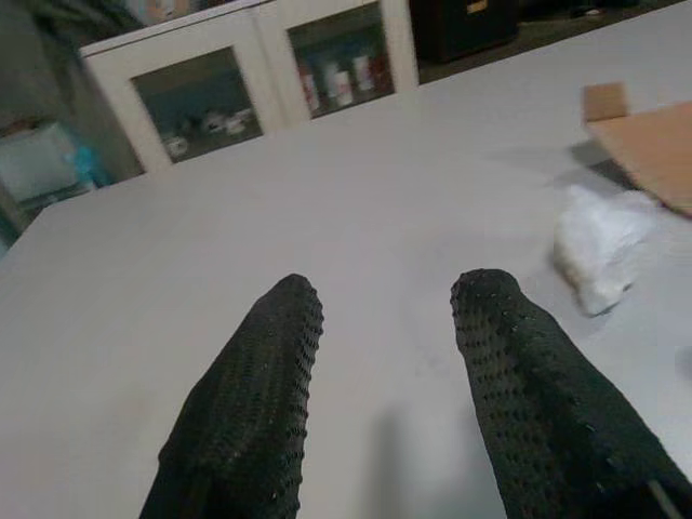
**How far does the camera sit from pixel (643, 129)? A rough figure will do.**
342 mm

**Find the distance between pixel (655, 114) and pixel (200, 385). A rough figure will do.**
424 mm

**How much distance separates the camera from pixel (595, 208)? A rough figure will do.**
247 mm

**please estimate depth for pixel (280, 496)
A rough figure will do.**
64 mm

